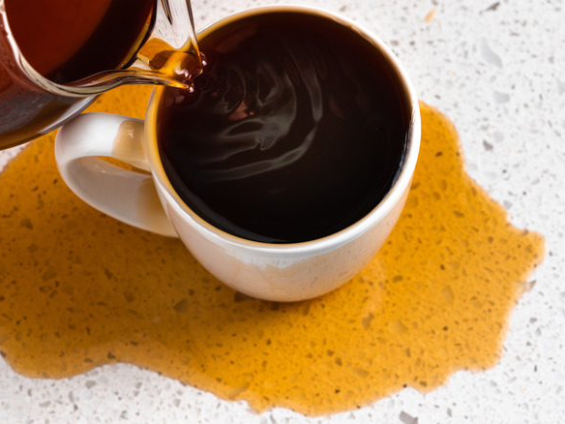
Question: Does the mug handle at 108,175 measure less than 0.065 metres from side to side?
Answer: Yes

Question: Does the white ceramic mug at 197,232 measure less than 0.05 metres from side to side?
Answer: No

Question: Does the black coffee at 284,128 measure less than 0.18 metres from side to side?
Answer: Yes

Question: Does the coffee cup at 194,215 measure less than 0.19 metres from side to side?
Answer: Yes

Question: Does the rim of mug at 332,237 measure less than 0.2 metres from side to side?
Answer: Yes

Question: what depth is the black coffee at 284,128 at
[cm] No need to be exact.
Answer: 36

